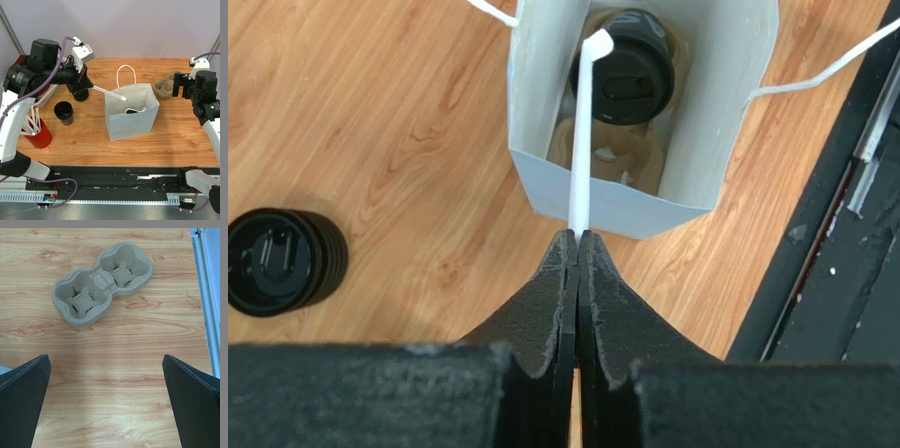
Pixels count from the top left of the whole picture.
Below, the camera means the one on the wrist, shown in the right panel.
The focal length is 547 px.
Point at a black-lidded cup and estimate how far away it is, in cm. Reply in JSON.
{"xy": [630, 72], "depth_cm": 44.9}
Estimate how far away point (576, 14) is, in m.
0.477
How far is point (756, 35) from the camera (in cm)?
31.5
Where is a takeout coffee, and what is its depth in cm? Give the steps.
Position in the image: (278, 262)
Opposite edges: (280, 209), (280, 314)
Size in the image = 314 − 209 = 105 px
Real size ≈ 8.6 cm
Distance = focal length × real size ÷ size in the image = 547 × 8.6 ÷ 105 = 44.8 cm
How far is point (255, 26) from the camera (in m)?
0.563
